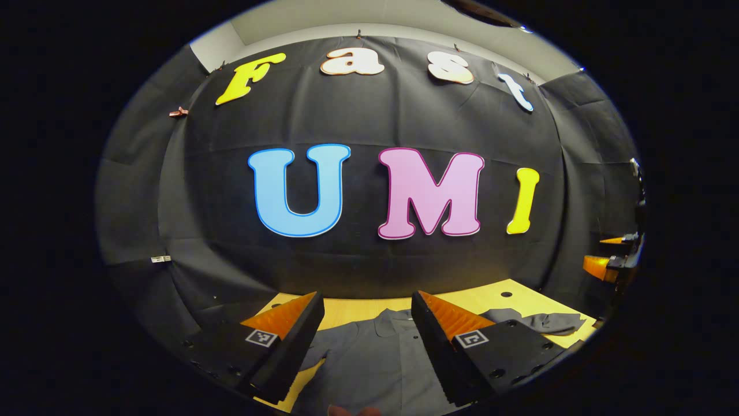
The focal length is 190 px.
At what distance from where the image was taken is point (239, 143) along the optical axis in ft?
1.575

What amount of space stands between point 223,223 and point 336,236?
1.424ft

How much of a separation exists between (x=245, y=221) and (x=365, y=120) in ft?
1.797

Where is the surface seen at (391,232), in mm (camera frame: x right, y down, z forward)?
(72, 68, 558)

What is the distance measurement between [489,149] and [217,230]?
3.495 ft

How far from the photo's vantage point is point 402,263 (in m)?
0.598

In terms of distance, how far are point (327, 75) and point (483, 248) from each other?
0.921 m

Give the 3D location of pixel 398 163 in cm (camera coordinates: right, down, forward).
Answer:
(8.8, -16.8, 52.6)

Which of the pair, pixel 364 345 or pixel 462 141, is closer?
pixel 364 345

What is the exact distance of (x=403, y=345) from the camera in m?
0.354

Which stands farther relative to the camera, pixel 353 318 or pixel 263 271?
pixel 263 271

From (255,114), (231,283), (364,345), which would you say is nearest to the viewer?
(364,345)

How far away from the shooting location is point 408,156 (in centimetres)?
52.5

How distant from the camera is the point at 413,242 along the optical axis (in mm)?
576

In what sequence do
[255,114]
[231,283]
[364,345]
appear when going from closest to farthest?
[364,345], [255,114], [231,283]

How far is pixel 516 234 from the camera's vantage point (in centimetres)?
58.6

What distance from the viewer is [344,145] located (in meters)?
0.515

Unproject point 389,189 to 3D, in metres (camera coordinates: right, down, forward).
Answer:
(0.062, -0.080, 0.539)

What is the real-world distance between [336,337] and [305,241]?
35.5 cm

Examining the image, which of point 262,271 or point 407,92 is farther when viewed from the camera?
point 262,271

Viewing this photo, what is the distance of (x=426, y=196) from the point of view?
0.542m

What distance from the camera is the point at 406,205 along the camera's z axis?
0.546m

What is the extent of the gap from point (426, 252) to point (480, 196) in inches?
11.34
